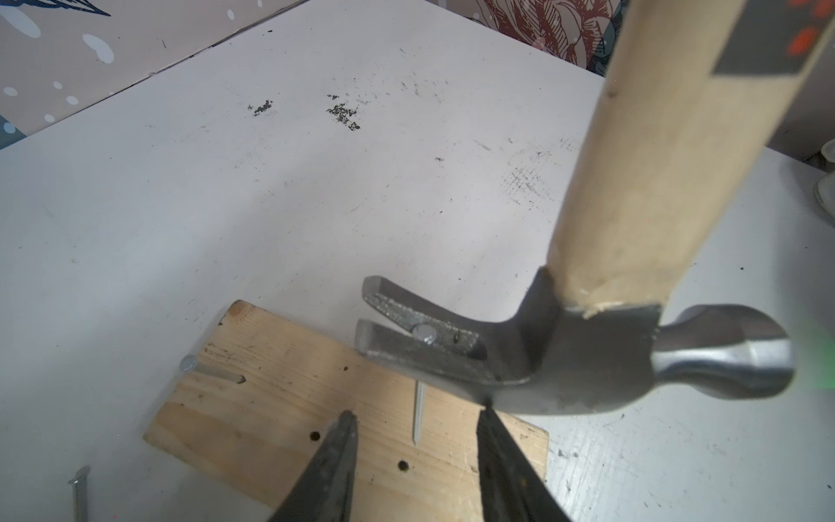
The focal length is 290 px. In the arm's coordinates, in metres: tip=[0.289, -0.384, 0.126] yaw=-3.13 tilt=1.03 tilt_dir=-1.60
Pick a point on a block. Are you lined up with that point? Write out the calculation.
Block: at (281, 406)
Where the gripper would land, going straight down: (407, 433)
Offset right in the image ≈ -0.070 m
Offset up in the image ≈ 0.012 m
Image right, in the arm's axes = (cos(yaw), sin(yaw)) = (cos(-3.13), sin(-3.13)) = (-1.000, -0.012)
Image up, in the arm's axes = (-sin(yaw), cos(yaw)) = (0.012, -1.000)
Move = offset right * image right + offset up * image up = -0.070 * (-1.000, -0.012) + 0.012 * (0.012, -1.000) = (0.070, -0.011) m
New position = tip + move = (0.289, -0.384) + (0.070, -0.011) = (0.359, -0.395) m
Distance to move = sqrt(0.070^2 + (-0.011)^2) = 0.071 m
Lined up (within 0.02 m)? 0.071 >= 0.02, so no
